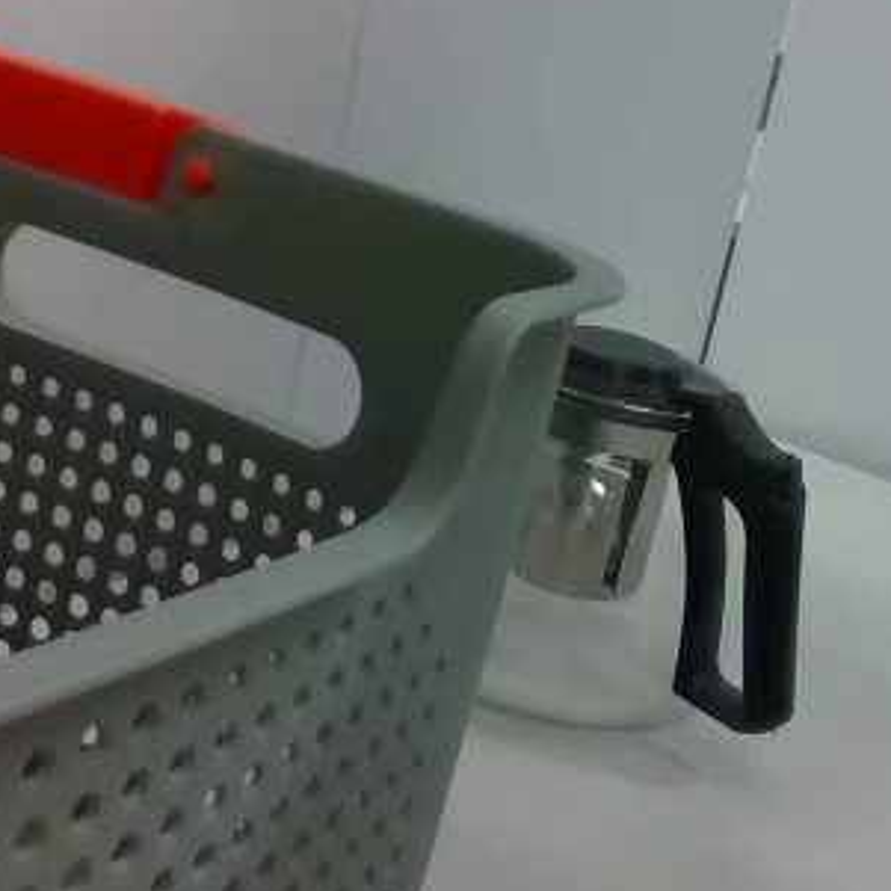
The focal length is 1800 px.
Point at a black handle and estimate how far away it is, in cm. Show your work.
Position in the image: (729, 460)
Opposite edges: (740, 398), (740, 732)
Span in the image = 732 - 398 = 334 px
Actual span ≈ 10.8 cm
Distance from the camera = focal length · actual span / span in the image = 1800 · 10.8 / 334 = 58.2 cm
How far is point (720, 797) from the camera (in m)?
0.57
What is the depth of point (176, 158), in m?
0.42
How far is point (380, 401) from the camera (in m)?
0.40
